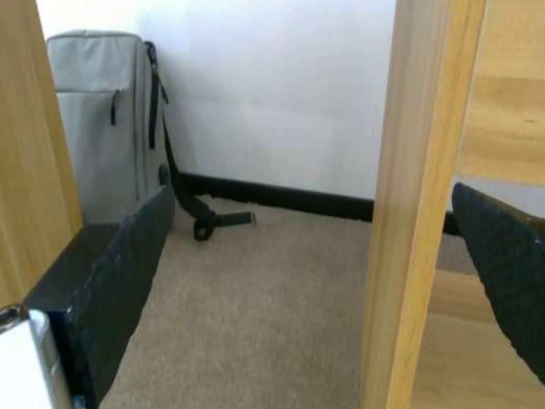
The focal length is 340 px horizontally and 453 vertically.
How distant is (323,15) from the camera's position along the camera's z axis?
807mm

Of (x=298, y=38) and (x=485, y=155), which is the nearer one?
(x=485, y=155)

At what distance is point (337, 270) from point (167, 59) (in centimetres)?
62.6

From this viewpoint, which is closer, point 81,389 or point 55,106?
point 81,389

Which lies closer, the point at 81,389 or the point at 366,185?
the point at 81,389

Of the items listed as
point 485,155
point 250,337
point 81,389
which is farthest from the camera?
point 250,337

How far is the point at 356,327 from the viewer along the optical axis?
0.69 metres

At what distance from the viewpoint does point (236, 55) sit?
2.932 feet

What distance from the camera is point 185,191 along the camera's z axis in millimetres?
925

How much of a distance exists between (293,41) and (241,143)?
0.26m

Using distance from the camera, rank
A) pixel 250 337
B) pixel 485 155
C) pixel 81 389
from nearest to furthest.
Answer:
pixel 81 389, pixel 485 155, pixel 250 337

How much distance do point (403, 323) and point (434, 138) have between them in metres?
0.11

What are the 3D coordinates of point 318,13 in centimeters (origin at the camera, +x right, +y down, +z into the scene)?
(10.9, -34.4, 80.9)

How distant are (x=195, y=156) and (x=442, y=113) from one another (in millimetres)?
902

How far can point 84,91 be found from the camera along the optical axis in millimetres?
854

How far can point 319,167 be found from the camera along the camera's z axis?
3.098ft

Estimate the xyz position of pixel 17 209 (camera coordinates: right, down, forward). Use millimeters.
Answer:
(-498, 7, 685)

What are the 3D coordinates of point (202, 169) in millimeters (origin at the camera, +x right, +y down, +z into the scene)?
(-212, -79, 1041)

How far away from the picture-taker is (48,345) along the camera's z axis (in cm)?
7.3

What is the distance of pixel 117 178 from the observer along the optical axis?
84.5 cm

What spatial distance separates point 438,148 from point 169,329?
0.61 meters

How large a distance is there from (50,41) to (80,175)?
0.842ft

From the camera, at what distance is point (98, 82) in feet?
2.85
